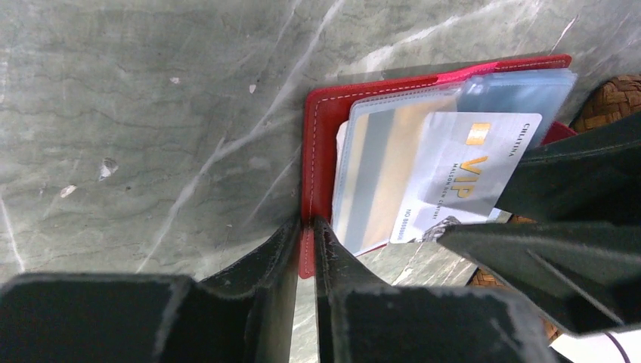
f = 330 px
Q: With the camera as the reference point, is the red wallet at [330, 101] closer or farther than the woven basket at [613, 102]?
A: Closer.
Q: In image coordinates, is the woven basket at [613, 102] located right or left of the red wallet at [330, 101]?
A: Right.
